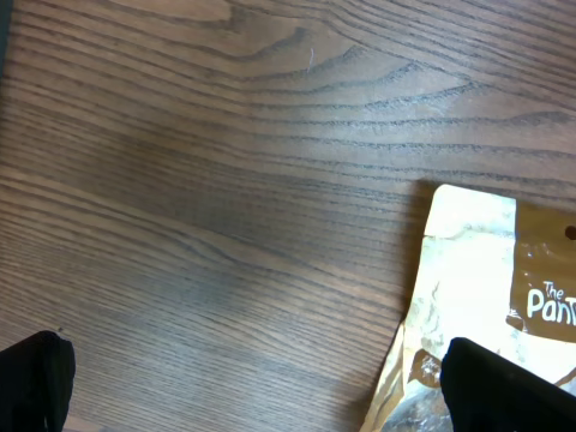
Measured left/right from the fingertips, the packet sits 139 mm right.
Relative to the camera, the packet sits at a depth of 198 mm.
